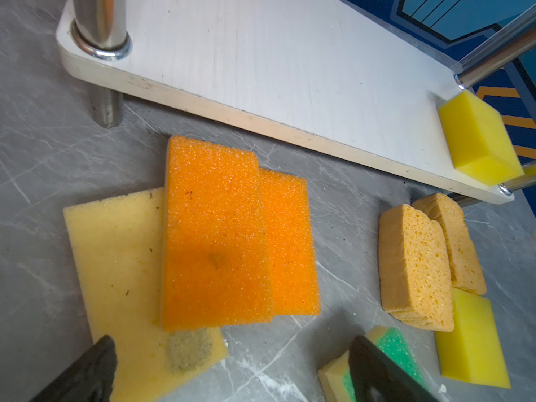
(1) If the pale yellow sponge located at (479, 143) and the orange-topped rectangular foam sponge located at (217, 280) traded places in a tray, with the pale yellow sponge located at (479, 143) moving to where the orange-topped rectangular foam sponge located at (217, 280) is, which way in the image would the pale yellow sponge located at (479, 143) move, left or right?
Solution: left
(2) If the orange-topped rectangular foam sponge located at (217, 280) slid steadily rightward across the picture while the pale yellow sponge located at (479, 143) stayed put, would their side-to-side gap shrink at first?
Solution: yes
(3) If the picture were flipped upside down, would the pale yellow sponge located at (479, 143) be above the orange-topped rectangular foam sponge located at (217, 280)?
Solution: no
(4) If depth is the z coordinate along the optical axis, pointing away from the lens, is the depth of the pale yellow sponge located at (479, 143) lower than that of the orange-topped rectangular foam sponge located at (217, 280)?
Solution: no
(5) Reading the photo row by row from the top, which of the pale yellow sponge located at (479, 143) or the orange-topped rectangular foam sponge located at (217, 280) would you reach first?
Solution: the pale yellow sponge
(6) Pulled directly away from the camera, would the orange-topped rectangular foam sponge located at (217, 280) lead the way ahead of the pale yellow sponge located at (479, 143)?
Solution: no
